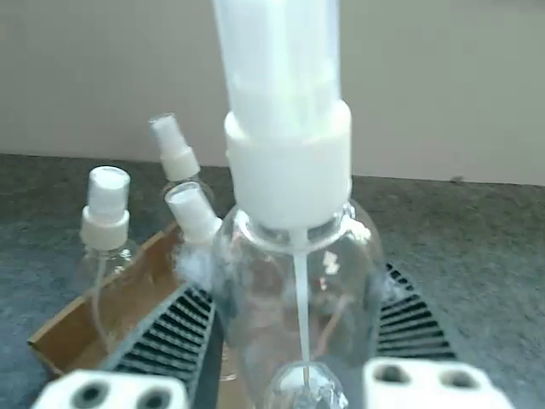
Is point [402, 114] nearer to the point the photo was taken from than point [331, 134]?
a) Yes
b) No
b
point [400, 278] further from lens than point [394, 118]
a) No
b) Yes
a
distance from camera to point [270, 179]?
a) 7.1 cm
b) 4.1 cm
a
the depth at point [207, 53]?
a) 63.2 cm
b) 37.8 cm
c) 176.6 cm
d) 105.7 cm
b
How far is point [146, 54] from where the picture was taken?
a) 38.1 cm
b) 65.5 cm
a
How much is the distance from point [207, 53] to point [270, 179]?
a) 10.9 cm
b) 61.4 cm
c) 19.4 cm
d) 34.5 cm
d
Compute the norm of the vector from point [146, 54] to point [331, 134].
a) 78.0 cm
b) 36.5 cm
b
